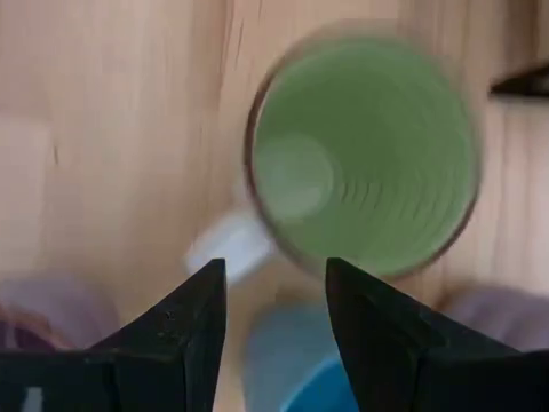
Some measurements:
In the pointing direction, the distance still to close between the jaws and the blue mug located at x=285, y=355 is 3.4 centimetres.
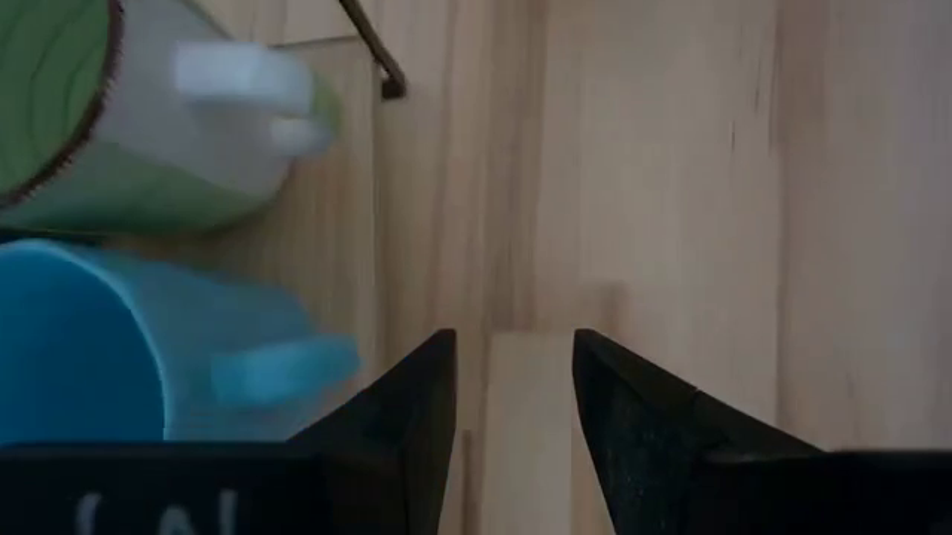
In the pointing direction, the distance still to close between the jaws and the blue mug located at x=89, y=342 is 3.7 centimetres.
